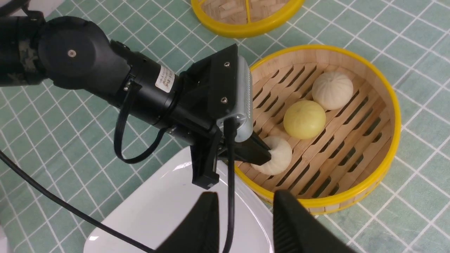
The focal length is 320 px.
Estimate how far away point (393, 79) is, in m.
0.46
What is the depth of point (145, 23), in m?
0.65
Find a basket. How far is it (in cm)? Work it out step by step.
Position in the image: (236, 18)
Endpoints: (198, 18), (289, 18)
Size in the image = 289 - 198 = 91 px
True size ≈ 16.7 cm
Distance from the camera = focal length × true size / size in the image = 320 × 16.7 / 91 = 58.7 cm
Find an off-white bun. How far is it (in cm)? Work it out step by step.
Position in the image: (275, 166)
Endpoints: (266, 174), (282, 138)
Size in the image = √((282 - 266)² + (174 - 138)²) = 39 px
True size ≈ 5.1 cm
Distance from the camera = focal length × true size / size in the image = 320 × 5.1 / 39 = 41.8 cm
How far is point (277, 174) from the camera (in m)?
0.42
